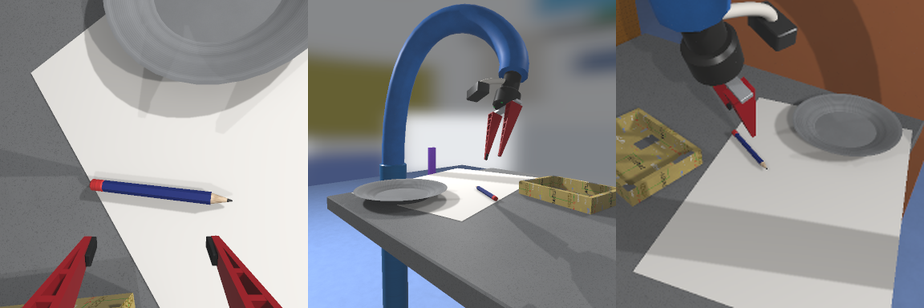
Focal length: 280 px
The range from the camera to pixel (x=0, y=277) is 0.24 m.
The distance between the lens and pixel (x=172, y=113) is 0.22 m.
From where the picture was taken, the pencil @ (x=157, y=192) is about 0.21 m away.
